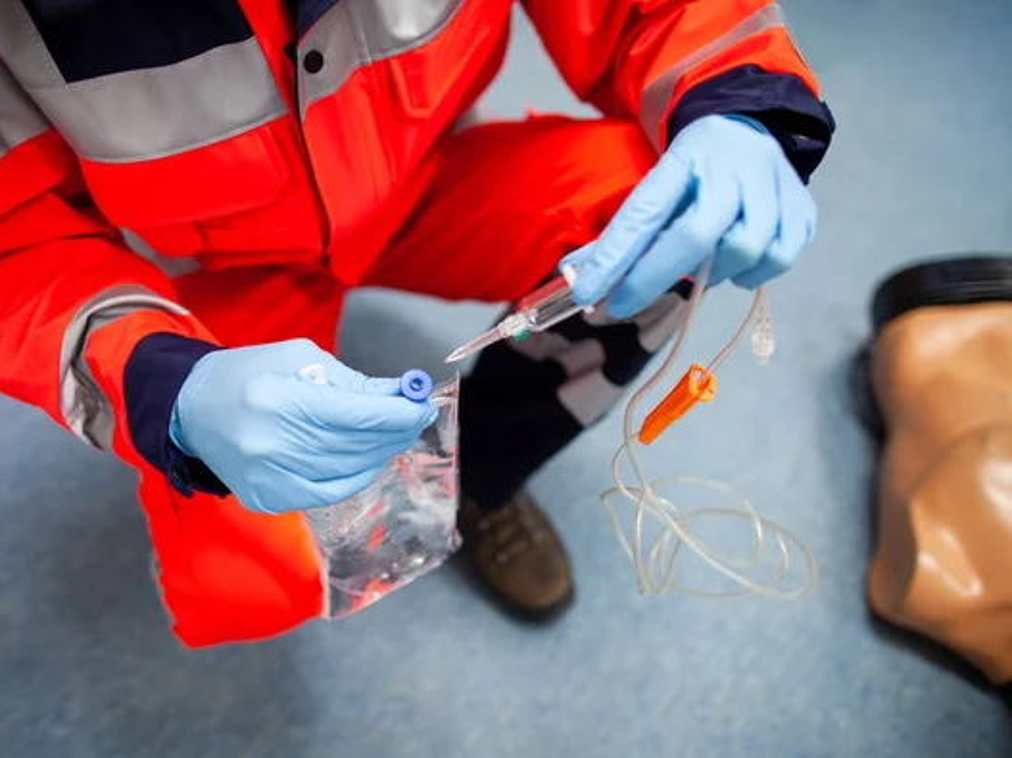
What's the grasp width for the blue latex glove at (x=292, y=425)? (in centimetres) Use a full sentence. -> The blue latex glove at (x=292, y=425) measures 10.5 centimeters across.
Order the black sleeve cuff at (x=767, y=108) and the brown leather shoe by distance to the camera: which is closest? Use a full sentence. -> In this photo, of the black sleeve cuff at (x=767, y=108) and the brown leather shoe, the one closer to the camera is the black sleeve cuff.
